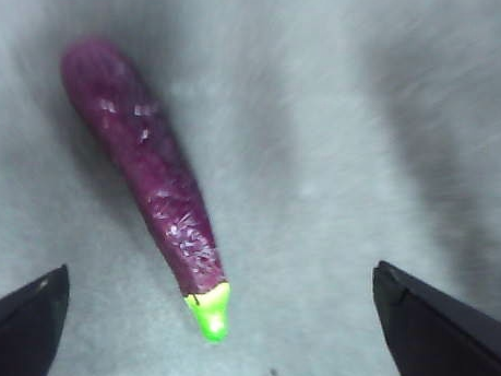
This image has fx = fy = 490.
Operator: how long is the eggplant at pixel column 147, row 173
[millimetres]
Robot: 160mm
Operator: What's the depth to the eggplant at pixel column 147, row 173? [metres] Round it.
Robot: 0.25m
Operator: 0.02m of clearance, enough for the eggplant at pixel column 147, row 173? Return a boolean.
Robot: false
